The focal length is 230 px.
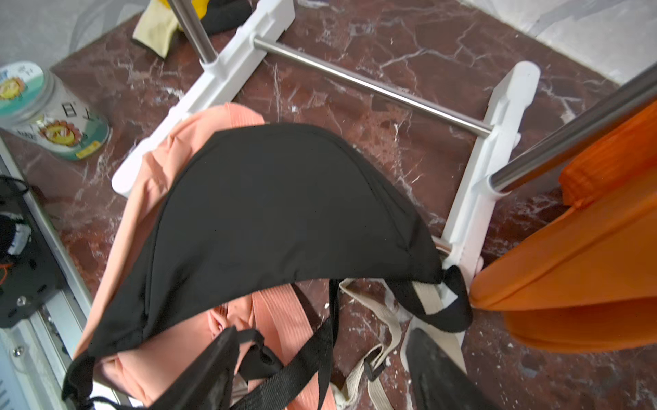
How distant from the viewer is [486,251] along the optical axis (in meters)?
0.276

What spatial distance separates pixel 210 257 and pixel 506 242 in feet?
1.109

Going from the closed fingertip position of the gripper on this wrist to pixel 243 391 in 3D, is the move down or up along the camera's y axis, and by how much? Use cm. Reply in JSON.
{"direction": "down", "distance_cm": 10.9}

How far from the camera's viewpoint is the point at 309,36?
397mm

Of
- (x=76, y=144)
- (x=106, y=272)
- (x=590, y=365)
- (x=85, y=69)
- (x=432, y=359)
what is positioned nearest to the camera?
(x=432, y=359)

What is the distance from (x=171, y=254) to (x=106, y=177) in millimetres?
208

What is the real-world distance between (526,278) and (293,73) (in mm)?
376

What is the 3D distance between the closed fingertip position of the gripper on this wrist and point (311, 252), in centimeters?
15.1

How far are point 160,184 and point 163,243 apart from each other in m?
0.058

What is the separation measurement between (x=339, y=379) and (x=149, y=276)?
20.9 centimetres

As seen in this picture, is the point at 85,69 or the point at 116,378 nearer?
the point at 116,378

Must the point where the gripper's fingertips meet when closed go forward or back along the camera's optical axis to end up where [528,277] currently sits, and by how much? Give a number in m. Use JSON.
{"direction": "forward", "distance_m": 0.033}

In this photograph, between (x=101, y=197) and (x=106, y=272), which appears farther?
(x=101, y=197)

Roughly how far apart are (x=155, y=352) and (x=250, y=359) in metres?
0.084

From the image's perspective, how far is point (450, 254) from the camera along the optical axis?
0.240 meters

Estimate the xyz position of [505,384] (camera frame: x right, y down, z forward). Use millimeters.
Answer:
(188, 169, 233)

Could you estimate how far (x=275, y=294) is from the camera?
247 millimetres

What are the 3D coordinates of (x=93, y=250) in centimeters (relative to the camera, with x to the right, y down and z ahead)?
(-29.0, 5.3, 29.3)

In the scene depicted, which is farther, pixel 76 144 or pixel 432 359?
pixel 76 144

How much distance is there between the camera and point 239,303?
24.2cm

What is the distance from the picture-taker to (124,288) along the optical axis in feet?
0.682

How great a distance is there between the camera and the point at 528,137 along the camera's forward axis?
1.061ft

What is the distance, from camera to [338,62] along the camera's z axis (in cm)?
37.6

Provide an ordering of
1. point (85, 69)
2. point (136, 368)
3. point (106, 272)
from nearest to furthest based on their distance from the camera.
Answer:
point (136, 368) → point (106, 272) → point (85, 69)

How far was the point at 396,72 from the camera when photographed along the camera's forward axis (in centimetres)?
36.6

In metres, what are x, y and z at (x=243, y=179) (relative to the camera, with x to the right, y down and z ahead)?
(-0.082, -0.026, 0.242)

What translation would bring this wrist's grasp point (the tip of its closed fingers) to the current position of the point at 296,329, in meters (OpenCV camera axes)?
(-0.025, 0.063, 0.132)
